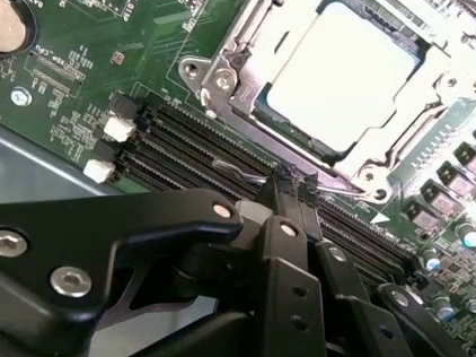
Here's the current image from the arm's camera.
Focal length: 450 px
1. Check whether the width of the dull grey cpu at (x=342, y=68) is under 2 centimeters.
no
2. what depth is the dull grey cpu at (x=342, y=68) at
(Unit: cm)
I'd estimate 15.9 centimeters.
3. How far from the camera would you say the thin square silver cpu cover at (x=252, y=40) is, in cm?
Close to 15.7 centimeters.
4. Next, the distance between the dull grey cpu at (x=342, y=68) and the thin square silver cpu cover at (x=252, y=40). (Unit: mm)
They're about 33 millimeters apart.
